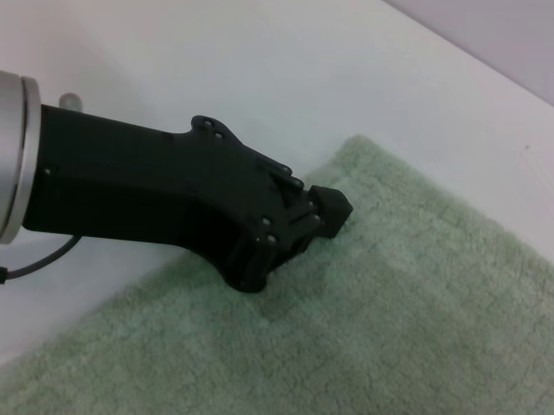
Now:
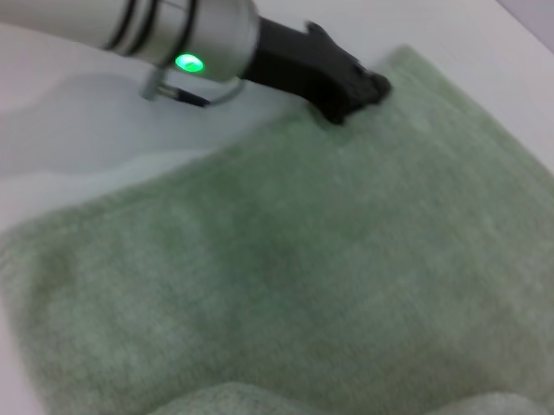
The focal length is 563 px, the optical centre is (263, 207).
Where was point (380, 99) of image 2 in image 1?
[325, 226]
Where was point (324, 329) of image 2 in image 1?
out of view
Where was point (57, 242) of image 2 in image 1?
out of view
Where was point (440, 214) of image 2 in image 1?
out of view
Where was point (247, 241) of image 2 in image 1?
out of view
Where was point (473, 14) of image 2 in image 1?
[458, 83]
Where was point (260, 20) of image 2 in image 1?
[64, 120]
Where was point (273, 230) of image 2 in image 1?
out of view
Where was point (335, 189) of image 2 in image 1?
[255, 408]
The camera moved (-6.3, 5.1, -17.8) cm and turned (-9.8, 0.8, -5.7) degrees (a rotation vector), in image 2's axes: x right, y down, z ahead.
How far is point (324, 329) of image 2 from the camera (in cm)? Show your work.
Match in image 1: out of view, so can't triangulate
Estimated depth: about 35.1 cm
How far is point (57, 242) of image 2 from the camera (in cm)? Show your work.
Match in image 1: out of view, so can't triangulate
Estimated depth: about 36.5 cm
